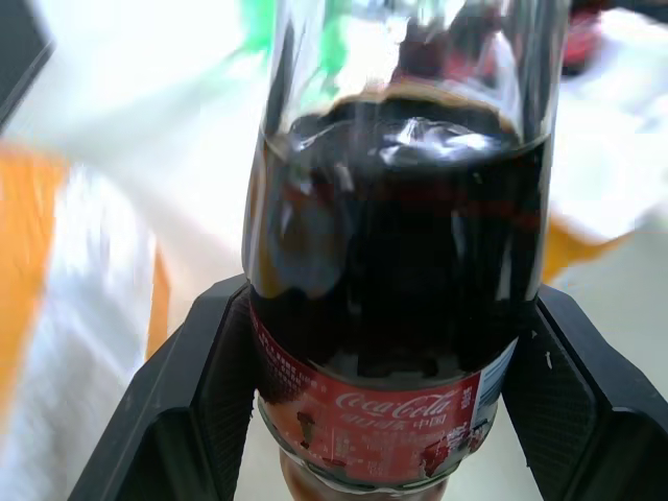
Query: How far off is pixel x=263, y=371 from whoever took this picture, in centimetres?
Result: Around 7.4 cm.
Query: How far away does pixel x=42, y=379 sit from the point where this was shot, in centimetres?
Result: Around 12.6 cm.
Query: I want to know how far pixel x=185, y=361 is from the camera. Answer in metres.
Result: Around 0.063 m.
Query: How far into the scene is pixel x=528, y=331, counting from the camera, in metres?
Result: Around 0.072 m.
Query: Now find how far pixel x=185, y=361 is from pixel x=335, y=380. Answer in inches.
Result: Around 0.9 in.
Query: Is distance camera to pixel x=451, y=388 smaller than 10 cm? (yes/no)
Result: Yes.
